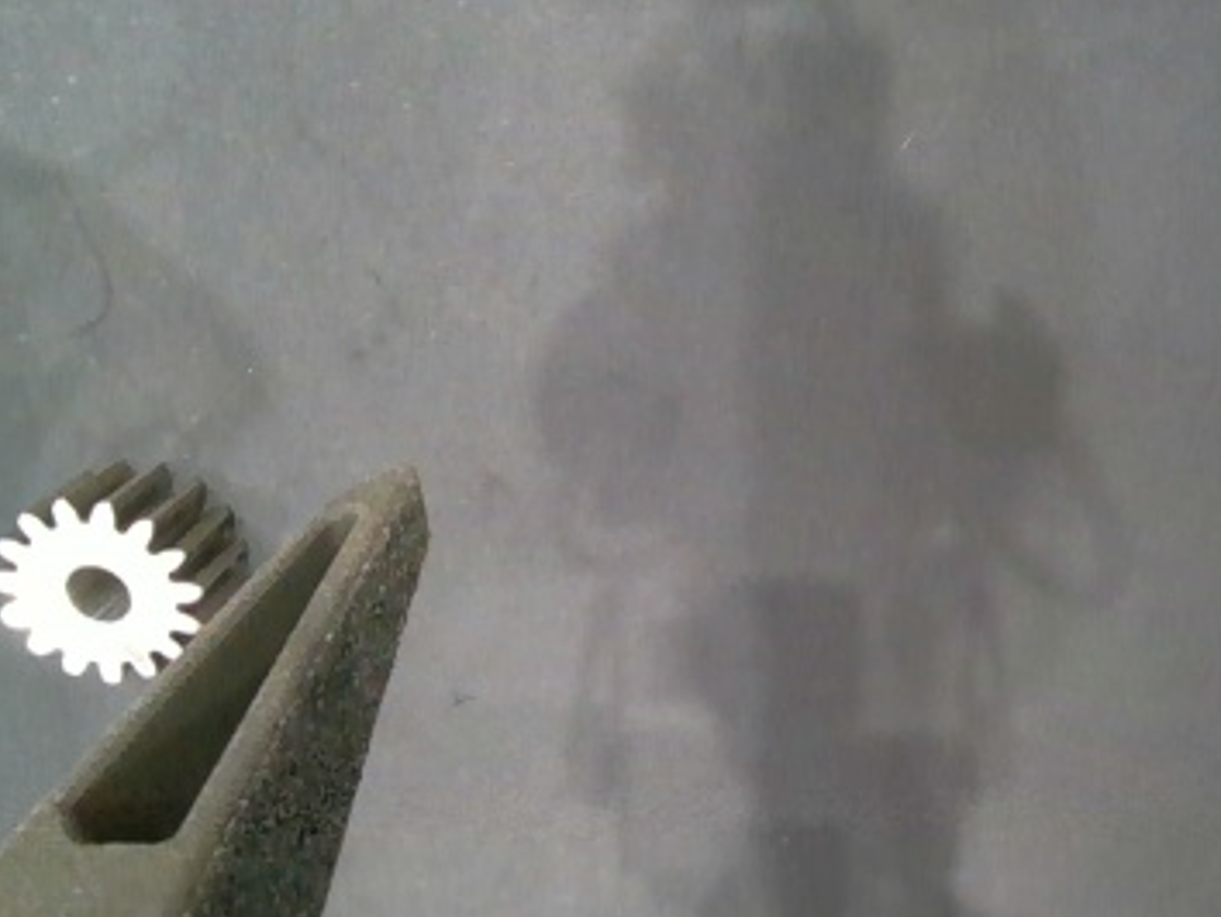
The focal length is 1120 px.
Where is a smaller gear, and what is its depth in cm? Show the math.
Location: (125, 556)
Opposite edges: (31, 652), (200, 484)
Span in pixels = sqrt((200 - 31)^2 + (652 - 484)^2) = 238 px
Physical span: about 5.8 cm
Depth = focal length * physical span / span in pixels = 1120 * 5.8 / 238 = 27.3 cm
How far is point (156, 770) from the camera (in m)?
0.09
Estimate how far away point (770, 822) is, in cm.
34.4
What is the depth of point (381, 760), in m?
0.33
